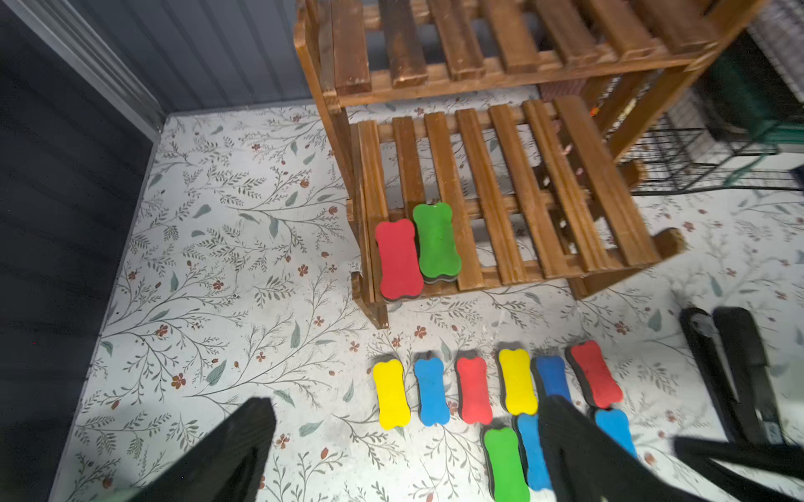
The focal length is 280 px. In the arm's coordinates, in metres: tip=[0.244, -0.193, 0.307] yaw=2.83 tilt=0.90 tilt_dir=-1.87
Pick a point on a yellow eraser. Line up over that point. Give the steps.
Yellow eraser: pixel (395, 410)
Where the gripper would land: (404, 395)
Error right in the picture ~ -0.012 m
Error up in the picture ~ -0.016 m
Picture right, in the arm's axes = (cos(yaw), sin(yaw)) = (cos(2.83), sin(2.83)) = (-0.952, 0.307)
Picture up, in the arm's axes = (-sin(yaw), cos(yaw)) = (-0.307, -0.952)
Move = error right * picture right + error up * picture up = -0.012 * (-0.952, 0.307) + (-0.016) * (-0.307, -0.952) = (0.016, 0.012) m
Target = tip + move = (0.244, -0.193) + (0.016, 0.012) = (0.260, -0.181) m
Length of the move = sqrt(0.016**2 + 0.012**2) = 0.02000 m
Lined up before moving (within 0.02 m)? 0.02000 >= 0.02, so no
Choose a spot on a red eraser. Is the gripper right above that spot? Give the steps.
Red eraser: pixel (403, 283)
Where the gripper would land: (404, 395)
Error right in the picture ~ -0.001 m
Error up in the picture ~ 0.084 m
Picture right, in the arm's axes = (cos(yaw), sin(yaw)) = (cos(2.83), sin(2.83)) = (-0.952, 0.307)
Picture up, in the arm's axes = (-sin(yaw), cos(yaw)) = (-0.307, -0.952)
Move = error right * picture right + error up * picture up = -0.001 * (-0.952, 0.307) + 0.084 * (-0.307, -0.952) = (-0.025, -0.080) m
Target = tip + move = (0.244, -0.193) + (-0.025, -0.080) = (0.219, -0.273) m
Length of the move = sqrt((-0.025)**2 + (-0.080)**2) = 0.084 m
Lined up (within 0.02 m)? 0.084 >= 0.02, so no
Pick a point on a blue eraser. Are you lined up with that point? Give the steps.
Blue eraser: pixel (428, 368)
Where the gripper would land: (404, 395)
Error right in the picture ~ 0.031 m
Error up in the picture ~ 0.029 m
Picture right, in the arm's axes = (cos(yaw), sin(yaw)) = (cos(2.83), sin(2.83)) = (-0.952, 0.307)
Picture up, in the arm's axes = (-sin(yaw), cos(yaw)) = (-0.307, -0.952)
Move = error right * picture right + error up * picture up = 0.031 * (-0.952, 0.307) + 0.029 * (-0.307, -0.952) = (-0.038, -0.018) m
Target = tip + move = (0.244, -0.193) + (-0.038, -0.018) = (0.206, -0.211) m
Length of the move = sqrt((-0.038)**2 + (-0.018)**2) = 0.042 m
Lined up (within 0.02 m)? 0.042 >= 0.02, so no
